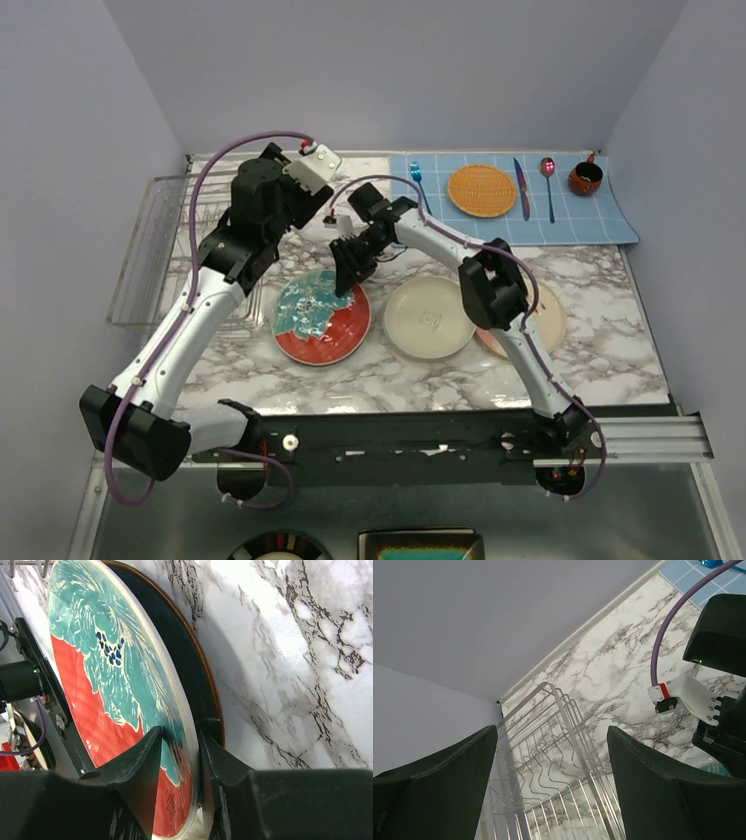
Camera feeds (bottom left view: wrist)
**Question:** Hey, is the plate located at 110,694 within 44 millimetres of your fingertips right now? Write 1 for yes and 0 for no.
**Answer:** 0

